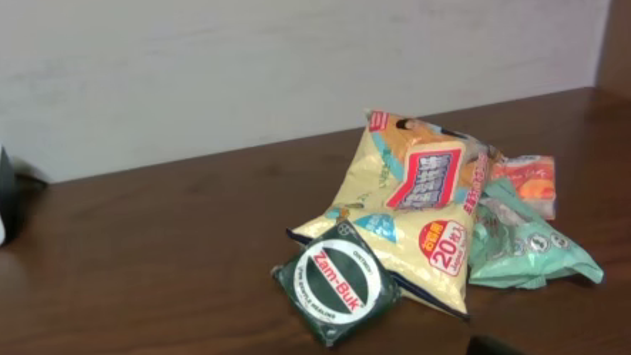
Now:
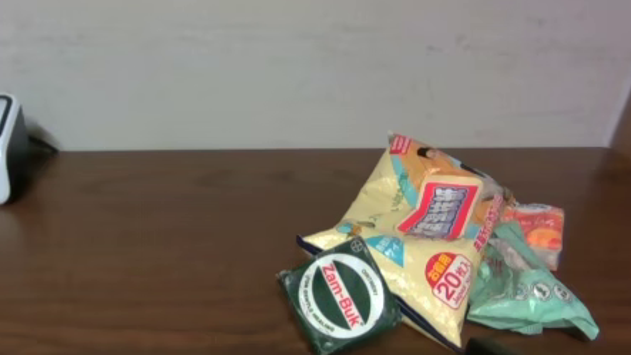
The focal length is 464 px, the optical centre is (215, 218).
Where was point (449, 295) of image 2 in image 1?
[446, 263]
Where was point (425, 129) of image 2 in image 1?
[408, 99]
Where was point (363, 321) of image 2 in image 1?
[363, 303]
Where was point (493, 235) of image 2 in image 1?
[483, 195]
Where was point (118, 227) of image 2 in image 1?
[115, 249]
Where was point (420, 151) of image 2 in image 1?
[399, 124]
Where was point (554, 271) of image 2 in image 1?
[551, 220]
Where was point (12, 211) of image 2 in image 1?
[10, 251]
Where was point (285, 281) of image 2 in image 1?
[279, 277]
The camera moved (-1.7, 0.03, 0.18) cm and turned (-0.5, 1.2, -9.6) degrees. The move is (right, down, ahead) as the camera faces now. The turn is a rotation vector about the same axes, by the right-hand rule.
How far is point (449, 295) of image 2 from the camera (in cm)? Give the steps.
Match in image 1: (446, 263)
Lens distortion: small
Without the rotation = (446, 263) rotated by (0.5, -1.2, 9.6) degrees = (424, 295)
Shift in x = 424 - 449 = -25 px
Pixels from centre = 424 - 215 = 209 px
Depth = (focal length * move right - pixels from centre * move ahead) / shift = (464 * (-1.7) - 209 * 0.18) / (-25) = (-788.8 - 37.62) / (-25) = -826.42 / (-25) = 33.1 cm
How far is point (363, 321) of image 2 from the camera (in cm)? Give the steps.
Match in image 1: (363, 303)
Lens distortion: small
Without the rotation = (363, 303) rotated by (0.5, -1.2, 9.6) degrees = (336, 321)
Shift in x = 336 - 363 = -27 px
Pixels from centre = 336 - 215 = 121 px
Depth = (focal length * move right - pixels from centre * move ahead) / shift = (464 * (-1.7) - 121 * 0.18) / (-27) = (-788.8 - 21.78) / (-27) = -810.58 / (-27) = 30.0 cm
